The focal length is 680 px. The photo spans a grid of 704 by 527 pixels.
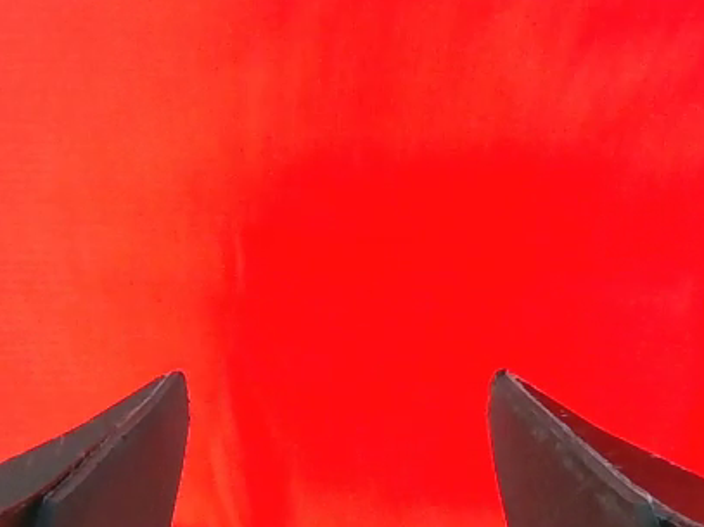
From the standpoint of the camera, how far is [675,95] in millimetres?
216

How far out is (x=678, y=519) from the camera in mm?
70

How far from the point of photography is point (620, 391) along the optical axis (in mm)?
236

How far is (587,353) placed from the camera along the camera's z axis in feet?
0.775

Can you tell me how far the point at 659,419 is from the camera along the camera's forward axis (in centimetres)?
23.4

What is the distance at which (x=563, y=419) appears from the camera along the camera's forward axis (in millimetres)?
112

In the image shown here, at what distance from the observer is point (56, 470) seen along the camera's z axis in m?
0.088

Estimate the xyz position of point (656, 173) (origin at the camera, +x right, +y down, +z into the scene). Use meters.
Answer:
(0.097, -0.029, 0.221)

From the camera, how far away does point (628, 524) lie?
0.249 ft

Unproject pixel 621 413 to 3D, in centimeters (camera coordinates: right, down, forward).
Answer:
(9.5, 5.3, 23.6)

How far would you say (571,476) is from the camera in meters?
0.094
